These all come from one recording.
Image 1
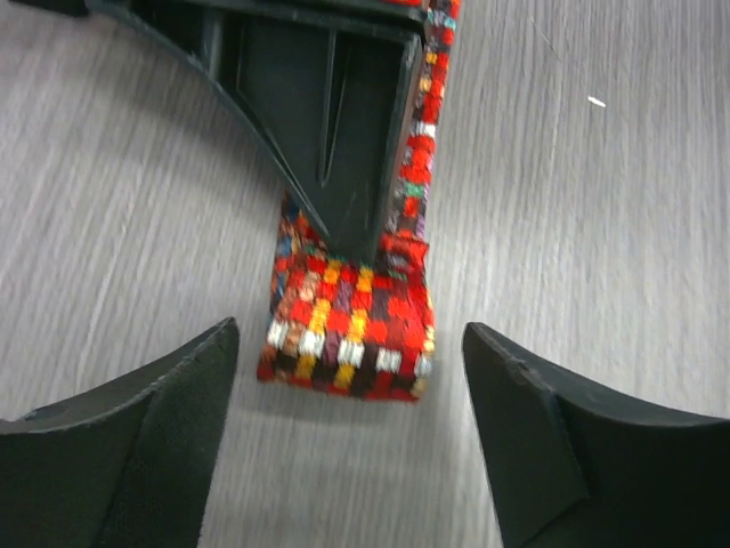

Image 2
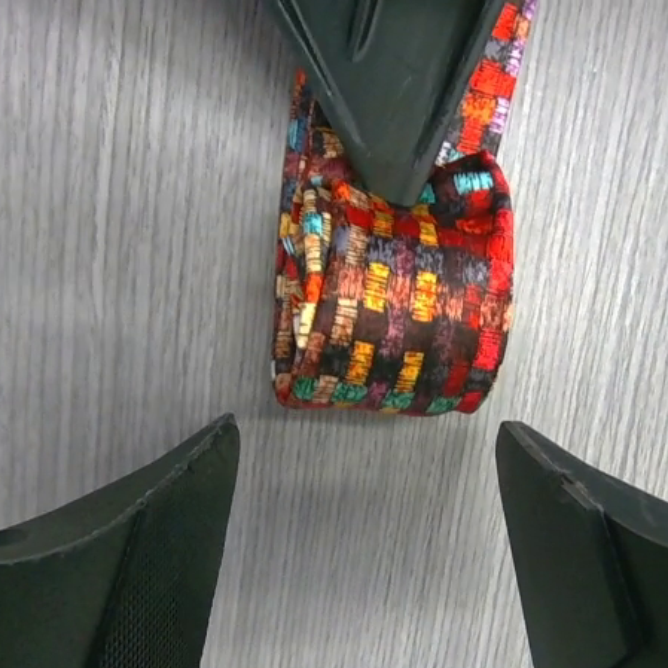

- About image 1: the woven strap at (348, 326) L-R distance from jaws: left by 0.002 meters
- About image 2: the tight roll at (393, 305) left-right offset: right by 0.005 meters
